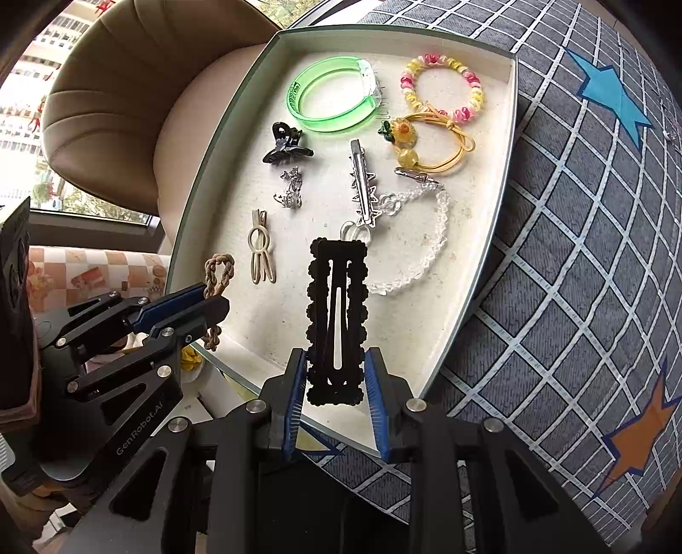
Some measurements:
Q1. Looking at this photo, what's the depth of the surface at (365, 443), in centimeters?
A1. approximately 14.0 cm

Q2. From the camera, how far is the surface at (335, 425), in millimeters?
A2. approximately 153 mm

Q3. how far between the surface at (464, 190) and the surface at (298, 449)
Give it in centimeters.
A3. approximately 23.1 cm

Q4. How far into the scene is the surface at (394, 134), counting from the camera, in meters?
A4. approximately 0.146 m

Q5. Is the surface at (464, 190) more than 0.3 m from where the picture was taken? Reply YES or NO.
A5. NO

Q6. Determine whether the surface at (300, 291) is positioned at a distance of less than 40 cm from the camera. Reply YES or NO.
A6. YES

